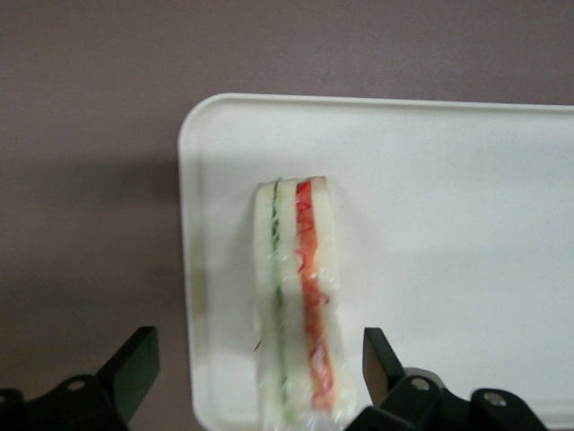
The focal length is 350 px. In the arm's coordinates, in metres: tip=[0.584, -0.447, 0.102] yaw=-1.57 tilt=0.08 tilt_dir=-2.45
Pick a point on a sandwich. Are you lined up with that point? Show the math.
Sandwich: pixel (299, 305)
Where the gripper would land: (264, 298)
Offset right in the picture ≈ 0.019 m
Offset up in the picture ≈ -0.002 m
Picture right, in the arm's axes = (cos(yaw), sin(yaw)) = (cos(-1.57), sin(-1.57)) = (0.001, -1.000)
Picture up, in the arm's axes = (-sin(yaw), cos(yaw)) = (1.000, 0.001)
Move = offset right · picture right + offset up · picture up = 0.019 · (0.001, -1.000) + (-0.002) · (1.000, 0.001) = (-0.002, -0.019) m
New position = tip + move = (0.584, -0.447) + (-0.002, -0.019) = (0.582, -0.466) m
Distance to move = √((-0.002)² + (-0.019)²) = 0.019 m
Lined up (within 0.02 m)? 0.019 < 0.02, so yes
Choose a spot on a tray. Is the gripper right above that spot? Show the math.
Tray: pixel (466, 198)
Where the gripper would land: (264, 298)
Offset right in the picture ≈ 0.148 m
Offset up in the picture ≈ 0.044 m
Picture right, in the arm's axes = (cos(yaw), sin(yaw)) = (cos(-1.57), sin(-1.57)) = (0.001, -1.000)
Picture up, in the arm's axes = (-sin(yaw), cos(yaw)) = (1.000, 0.001)
Move = offset right · picture right + offset up · picture up = 0.148 · (0.001, -1.000) + 0.044 · (1.000, 0.001) = (0.044, -0.148) m
New position = tip + move = (0.584, -0.447) + (0.044, -0.148) = (0.628, -0.595) m
Distance to move = √(0.044² + (-0.148)²) = 0.154 m
Lined up (within 0.02 m)? 0.154 ≥ 0.02, so no
